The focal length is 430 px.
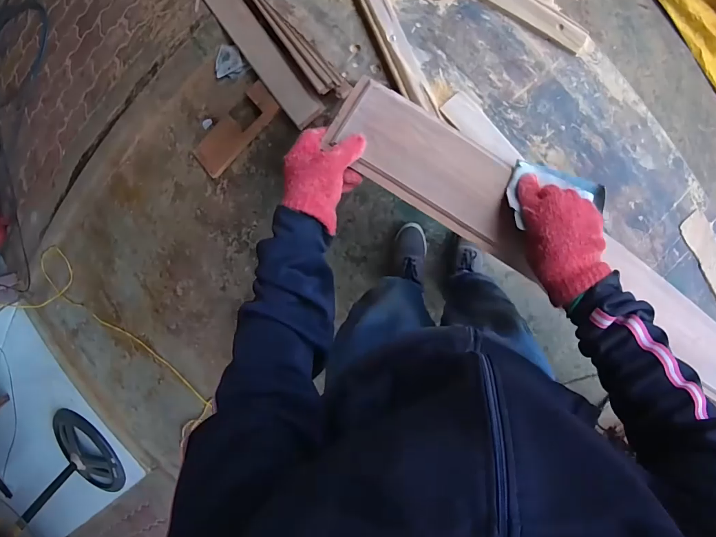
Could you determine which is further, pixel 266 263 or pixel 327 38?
pixel 327 38

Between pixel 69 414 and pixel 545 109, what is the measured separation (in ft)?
6.693

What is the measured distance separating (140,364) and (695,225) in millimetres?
1757

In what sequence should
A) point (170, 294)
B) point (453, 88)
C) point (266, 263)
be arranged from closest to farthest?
1. point (266, 263)
2. point (453, 88)
3. point (170, 294)

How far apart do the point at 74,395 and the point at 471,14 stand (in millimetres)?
1926

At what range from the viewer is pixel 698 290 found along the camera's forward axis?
472 mm

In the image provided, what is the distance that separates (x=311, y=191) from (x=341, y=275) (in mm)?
881

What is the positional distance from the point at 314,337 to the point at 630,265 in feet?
1.296

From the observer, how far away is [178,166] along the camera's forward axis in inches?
50.78

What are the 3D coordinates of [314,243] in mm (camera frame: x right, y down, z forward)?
(-44, -24, 421)

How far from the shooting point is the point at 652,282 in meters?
0.463

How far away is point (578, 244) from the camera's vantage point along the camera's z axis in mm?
393

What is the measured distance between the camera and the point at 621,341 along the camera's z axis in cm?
35.5

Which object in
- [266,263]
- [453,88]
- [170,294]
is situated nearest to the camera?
[266,263]

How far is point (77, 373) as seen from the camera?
148.0cm

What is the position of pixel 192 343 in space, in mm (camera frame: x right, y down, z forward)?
(-602, 270, 1432)

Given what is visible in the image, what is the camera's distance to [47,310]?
1.461 metres

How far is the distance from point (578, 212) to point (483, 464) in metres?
0.296

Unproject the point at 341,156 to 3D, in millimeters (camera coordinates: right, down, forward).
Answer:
(-19, -117, 437)

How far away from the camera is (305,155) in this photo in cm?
44.1

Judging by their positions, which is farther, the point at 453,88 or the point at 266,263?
the point at 453,88

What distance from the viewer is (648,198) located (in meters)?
0.455
